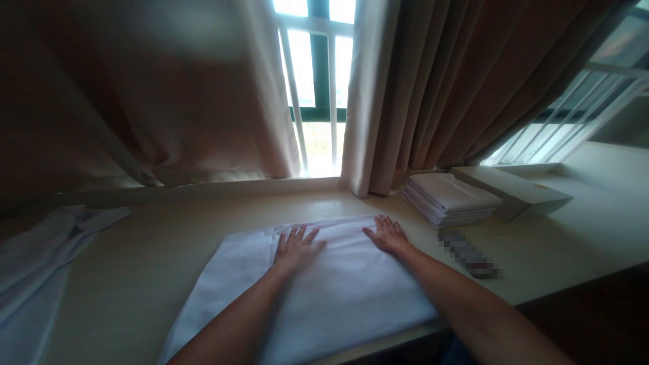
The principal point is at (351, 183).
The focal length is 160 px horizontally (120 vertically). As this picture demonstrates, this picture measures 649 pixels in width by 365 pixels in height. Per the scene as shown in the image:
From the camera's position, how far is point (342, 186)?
28.72 inches

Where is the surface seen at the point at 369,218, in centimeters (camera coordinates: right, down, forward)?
(6.6, 16.4, 57.5)

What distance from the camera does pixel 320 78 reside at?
21.76 inches

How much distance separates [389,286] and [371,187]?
405 millimetres

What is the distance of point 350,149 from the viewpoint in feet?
1.966

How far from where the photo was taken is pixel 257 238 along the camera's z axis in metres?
0.464

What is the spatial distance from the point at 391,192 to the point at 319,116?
1.702 ft

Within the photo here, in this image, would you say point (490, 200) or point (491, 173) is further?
point (491, 173)

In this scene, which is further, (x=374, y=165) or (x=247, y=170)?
(x=247, y=170)

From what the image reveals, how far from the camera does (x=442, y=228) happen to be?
20.54 inches

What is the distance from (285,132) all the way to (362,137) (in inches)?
10.91

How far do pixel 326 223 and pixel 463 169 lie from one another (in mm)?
730

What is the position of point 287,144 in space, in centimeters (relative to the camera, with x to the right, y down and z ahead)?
(-24.1, -19.8, 60.3)

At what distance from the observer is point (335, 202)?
0.799 m

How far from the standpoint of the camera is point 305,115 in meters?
0.645

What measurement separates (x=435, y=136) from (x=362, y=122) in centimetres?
41.2

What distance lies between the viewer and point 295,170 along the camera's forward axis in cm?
70.2

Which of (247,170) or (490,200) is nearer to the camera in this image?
(490,200)

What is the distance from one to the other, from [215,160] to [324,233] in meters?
0.540

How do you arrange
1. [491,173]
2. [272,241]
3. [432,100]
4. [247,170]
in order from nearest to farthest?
[272,241]
[432,100]
[247,170]
[491,173]

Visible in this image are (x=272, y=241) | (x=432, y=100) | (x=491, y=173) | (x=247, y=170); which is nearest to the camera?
(x=272, y=241)

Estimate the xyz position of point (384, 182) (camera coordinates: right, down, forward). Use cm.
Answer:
(13.4, -0.9, 64.6)

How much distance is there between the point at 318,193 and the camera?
2.554ft
